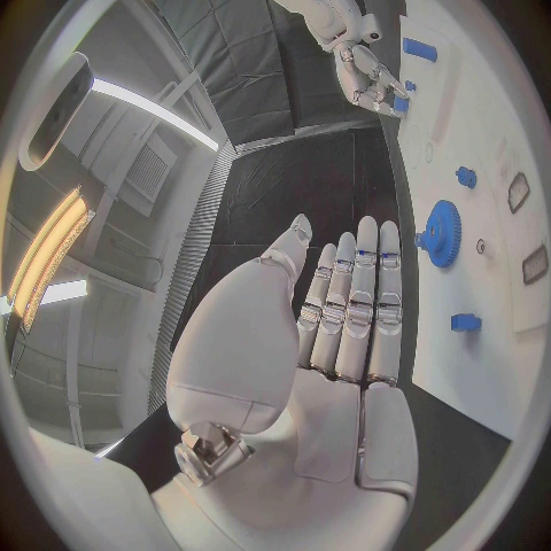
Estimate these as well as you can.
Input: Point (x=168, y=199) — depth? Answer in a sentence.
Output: Point (x=168, y=199) is at a depth of 1586 millimetres.
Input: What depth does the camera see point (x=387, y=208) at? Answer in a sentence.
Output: The depth of point (x=387, y=208) is 605 millimetres.
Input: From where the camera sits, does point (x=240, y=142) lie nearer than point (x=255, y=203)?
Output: Nope
